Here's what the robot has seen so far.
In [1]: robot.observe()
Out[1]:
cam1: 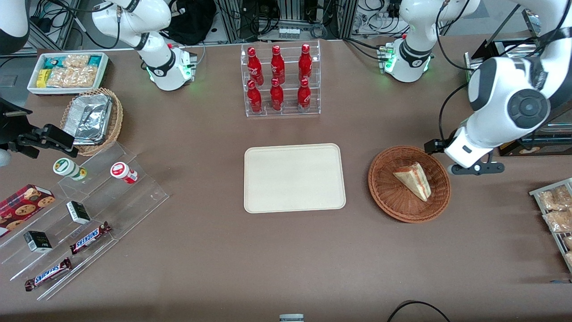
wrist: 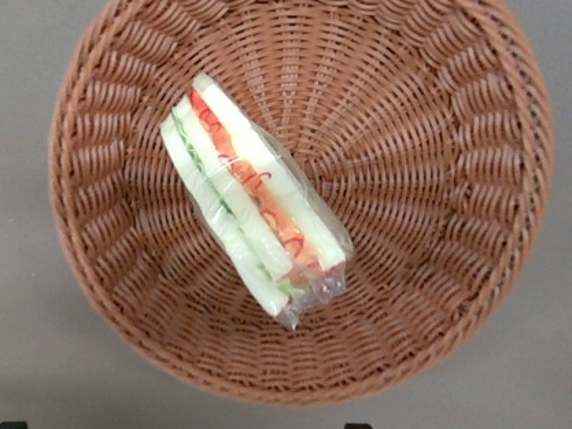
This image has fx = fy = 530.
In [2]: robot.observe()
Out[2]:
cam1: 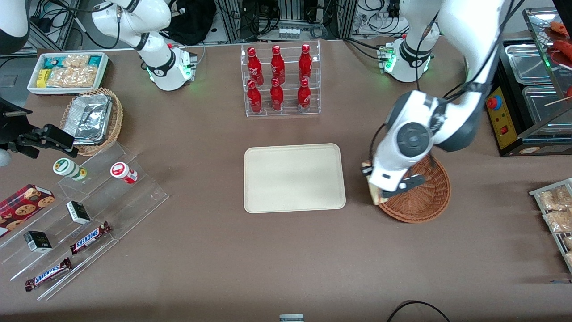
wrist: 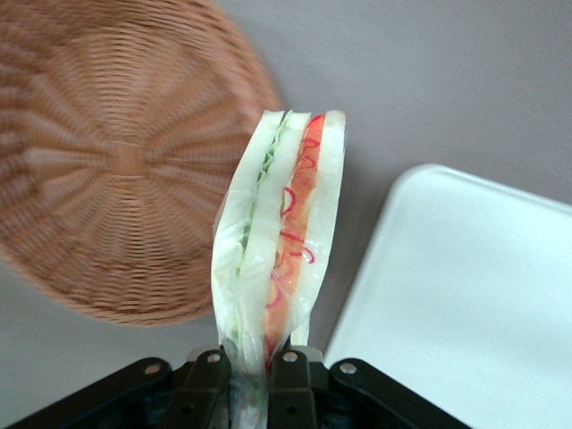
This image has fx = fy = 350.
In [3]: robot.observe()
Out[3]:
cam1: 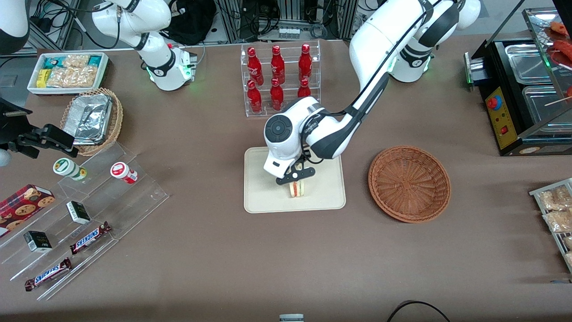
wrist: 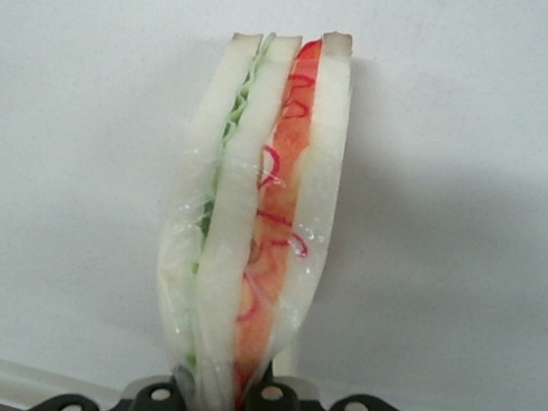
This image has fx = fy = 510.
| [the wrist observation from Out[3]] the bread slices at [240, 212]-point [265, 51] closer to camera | The bread slices at [240, 212] |
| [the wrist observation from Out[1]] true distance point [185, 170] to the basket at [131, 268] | 4 inches |
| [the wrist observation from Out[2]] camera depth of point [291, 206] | 6 inches |
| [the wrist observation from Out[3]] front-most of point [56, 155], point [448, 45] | Point [448, 45] |
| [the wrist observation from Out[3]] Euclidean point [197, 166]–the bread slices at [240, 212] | 1 inch |
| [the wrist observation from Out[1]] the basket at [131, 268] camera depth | 14 inches |
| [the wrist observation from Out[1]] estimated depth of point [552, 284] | 16 inches |
